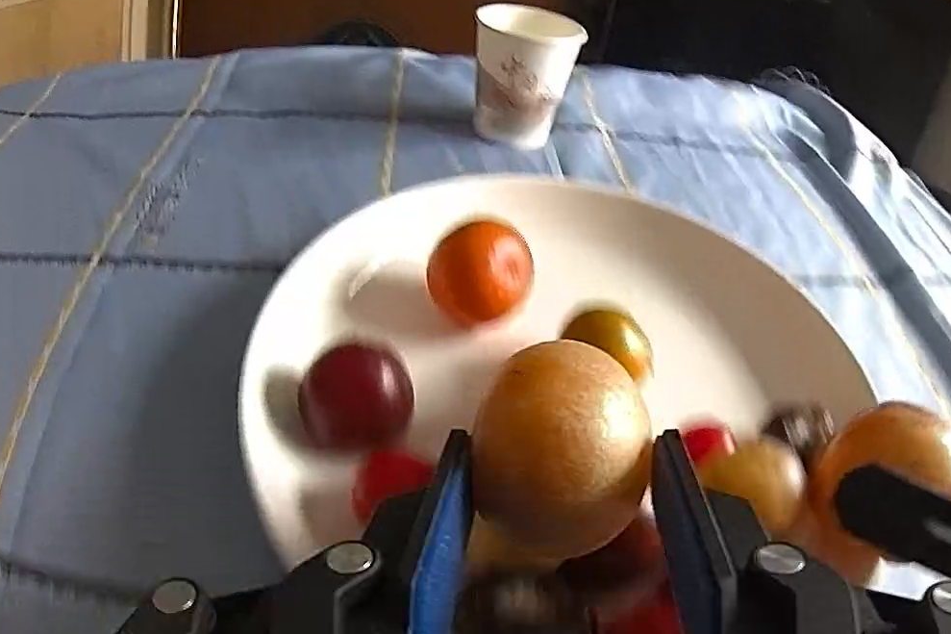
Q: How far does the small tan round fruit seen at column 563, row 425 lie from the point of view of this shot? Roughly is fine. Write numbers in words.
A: One hundred ten millimetres.
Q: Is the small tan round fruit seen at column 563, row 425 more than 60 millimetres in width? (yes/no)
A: No.
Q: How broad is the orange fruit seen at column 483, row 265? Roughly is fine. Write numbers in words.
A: Forty-four millimetres.
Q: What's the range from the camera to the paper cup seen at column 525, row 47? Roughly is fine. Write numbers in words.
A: Three hundred forty-one millimetres.
